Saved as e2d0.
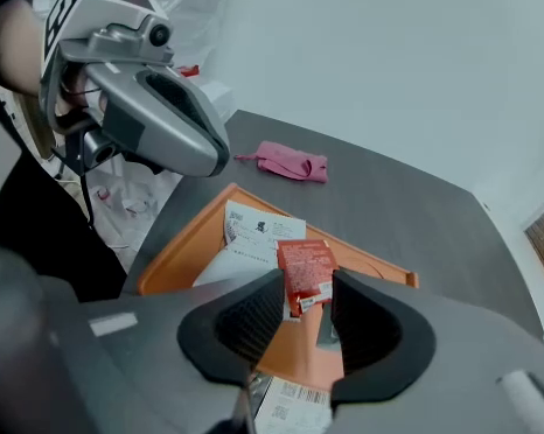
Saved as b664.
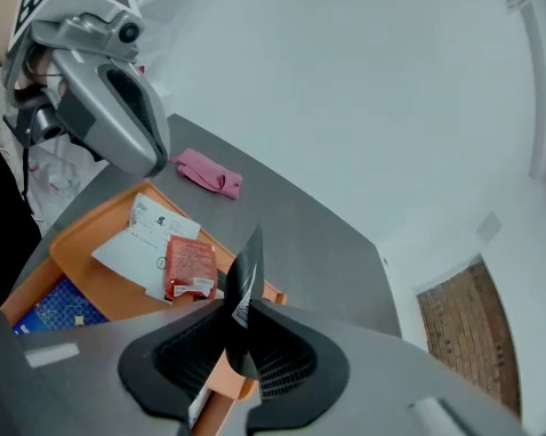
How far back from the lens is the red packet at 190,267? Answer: Approx. 15.4 cm.
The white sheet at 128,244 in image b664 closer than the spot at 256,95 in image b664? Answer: Yes.
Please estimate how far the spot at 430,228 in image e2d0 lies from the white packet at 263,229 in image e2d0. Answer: Approx. 42.2 cm.
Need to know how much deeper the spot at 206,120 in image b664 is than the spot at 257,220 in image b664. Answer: Approx. 6.7 cm.
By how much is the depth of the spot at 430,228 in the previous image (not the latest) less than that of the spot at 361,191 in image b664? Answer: 34.9 cm.
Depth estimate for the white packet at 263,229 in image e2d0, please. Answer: Approx. 17.2 cm.
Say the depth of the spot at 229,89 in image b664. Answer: Approx. 40.9 cm.
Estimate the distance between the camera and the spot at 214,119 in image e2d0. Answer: Approx. 12.0 cm.
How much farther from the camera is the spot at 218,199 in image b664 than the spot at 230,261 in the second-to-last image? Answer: 21.5 cm.
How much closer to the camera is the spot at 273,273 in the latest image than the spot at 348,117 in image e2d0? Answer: 9.5 cm.
